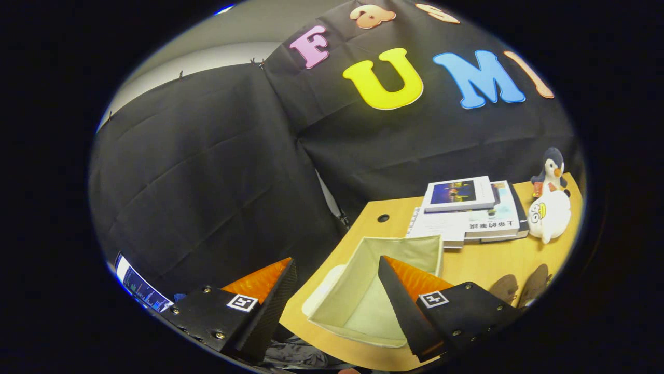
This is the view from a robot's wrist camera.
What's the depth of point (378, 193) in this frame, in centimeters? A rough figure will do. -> Approximately 81 cm.
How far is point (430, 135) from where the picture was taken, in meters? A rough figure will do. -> Approximately 0.54 m.
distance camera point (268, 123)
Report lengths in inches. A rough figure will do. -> About 28 in from the camera.
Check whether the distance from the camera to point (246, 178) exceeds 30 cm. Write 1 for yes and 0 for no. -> 1
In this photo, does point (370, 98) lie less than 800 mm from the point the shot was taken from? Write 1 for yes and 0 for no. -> 1
